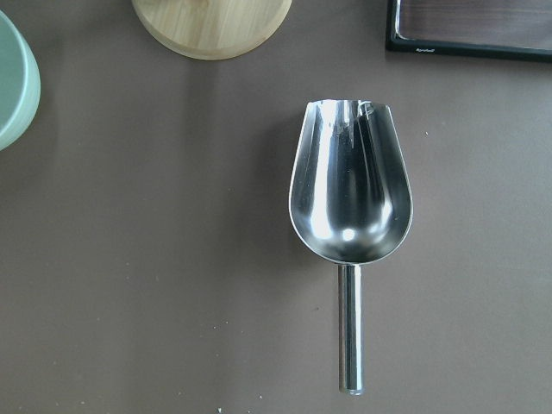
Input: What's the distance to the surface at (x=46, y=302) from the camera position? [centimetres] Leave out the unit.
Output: 35
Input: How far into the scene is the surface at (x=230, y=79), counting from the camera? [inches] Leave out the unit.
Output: 14
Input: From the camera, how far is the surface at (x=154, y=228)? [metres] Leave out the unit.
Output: 0.35
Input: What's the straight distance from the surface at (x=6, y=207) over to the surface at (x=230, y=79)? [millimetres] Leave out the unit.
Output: 231
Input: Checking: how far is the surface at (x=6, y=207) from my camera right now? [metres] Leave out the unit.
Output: 0.35
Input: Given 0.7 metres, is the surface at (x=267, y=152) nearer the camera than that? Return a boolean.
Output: true
